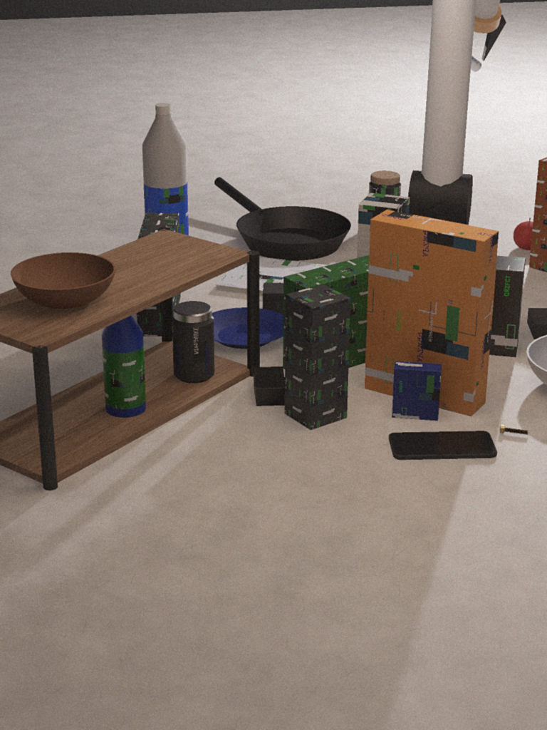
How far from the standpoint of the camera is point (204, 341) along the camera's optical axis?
212.4 cm

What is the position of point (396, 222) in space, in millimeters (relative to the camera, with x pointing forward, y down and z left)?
(2032, -218, -188)

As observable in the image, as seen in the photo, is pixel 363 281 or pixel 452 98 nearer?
pixel 363 281

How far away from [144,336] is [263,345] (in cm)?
21.4

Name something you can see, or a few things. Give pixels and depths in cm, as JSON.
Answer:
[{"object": "box", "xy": [317, 356], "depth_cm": 198.8}]

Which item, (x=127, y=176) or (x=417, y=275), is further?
(x=127, y=176)

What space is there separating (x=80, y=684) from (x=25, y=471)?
48.4cm

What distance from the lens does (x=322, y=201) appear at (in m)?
3.05

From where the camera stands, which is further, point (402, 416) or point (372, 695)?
point (402, 416)

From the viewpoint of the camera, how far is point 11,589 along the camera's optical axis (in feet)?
5.42

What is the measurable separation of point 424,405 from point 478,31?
109.1 cm

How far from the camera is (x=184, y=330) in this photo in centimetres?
211.2

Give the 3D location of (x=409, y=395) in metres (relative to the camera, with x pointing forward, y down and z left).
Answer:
(2.053, 0.047, -0.210)

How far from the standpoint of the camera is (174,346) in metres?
2.14

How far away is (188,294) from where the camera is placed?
2.54m

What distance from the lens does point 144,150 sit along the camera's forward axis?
261.5 centimetres

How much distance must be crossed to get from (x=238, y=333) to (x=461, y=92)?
2.047 feet

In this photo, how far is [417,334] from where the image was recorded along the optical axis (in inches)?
81.70
